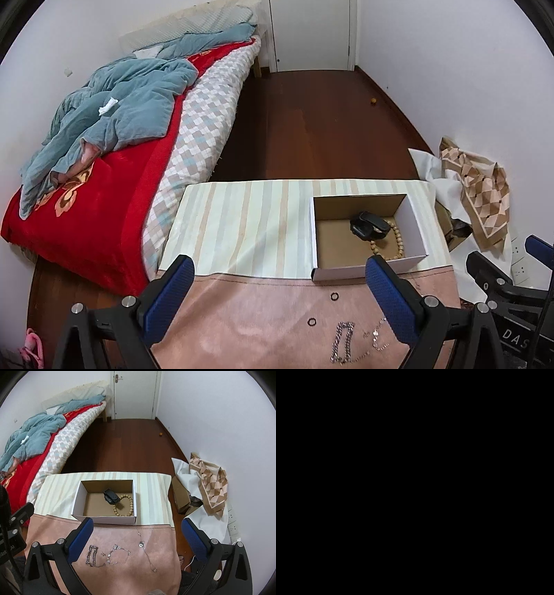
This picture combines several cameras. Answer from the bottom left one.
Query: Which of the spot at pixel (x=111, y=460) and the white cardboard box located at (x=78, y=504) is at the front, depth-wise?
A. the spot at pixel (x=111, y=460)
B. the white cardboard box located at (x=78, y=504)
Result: B. the white cardboard box located at (x=78, y=504)
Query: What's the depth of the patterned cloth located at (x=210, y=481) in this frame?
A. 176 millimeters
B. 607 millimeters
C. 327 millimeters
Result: B. 607 millimeters
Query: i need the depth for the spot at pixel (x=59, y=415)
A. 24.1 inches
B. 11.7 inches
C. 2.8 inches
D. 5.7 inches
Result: A. 24.1 inches
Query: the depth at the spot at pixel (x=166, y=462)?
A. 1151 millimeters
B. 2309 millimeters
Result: A. 1151 millimeters
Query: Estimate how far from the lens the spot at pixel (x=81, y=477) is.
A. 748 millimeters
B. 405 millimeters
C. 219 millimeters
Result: B. 405 millimeters
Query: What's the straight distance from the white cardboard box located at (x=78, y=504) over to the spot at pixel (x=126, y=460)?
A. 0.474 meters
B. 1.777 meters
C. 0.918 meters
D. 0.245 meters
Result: C. 0.918 meters
